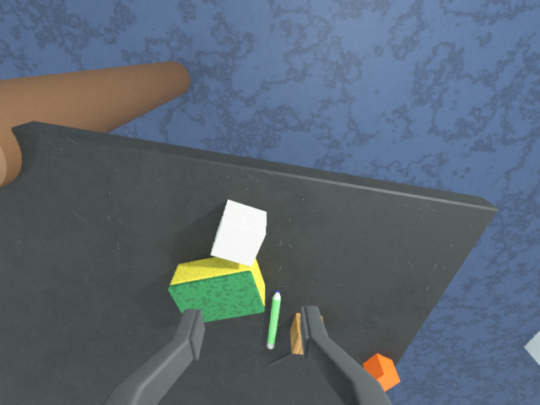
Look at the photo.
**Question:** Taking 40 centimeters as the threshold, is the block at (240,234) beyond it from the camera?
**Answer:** no

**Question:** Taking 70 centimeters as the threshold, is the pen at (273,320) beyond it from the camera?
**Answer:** no

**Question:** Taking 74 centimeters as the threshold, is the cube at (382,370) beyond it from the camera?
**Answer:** no

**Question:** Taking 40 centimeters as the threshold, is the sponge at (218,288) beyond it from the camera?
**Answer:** no

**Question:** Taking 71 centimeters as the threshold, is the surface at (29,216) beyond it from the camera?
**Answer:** no

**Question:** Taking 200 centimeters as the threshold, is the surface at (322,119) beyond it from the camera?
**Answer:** no

